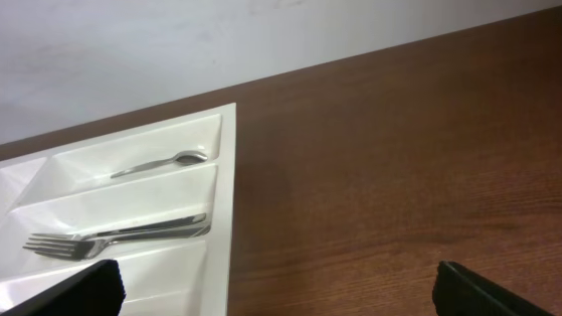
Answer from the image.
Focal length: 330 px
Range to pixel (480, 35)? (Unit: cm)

Around 56.1 cm.

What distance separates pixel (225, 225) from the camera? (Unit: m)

Depth: 0.269 m.

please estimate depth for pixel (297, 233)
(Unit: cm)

Pixel (297, 233) sits about 30.8 cm away.

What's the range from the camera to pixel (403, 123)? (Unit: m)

Pixel (403, 123) sits about 0.409 m away.

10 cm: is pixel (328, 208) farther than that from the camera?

yes

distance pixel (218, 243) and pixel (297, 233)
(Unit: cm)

Around 8.2 cm.

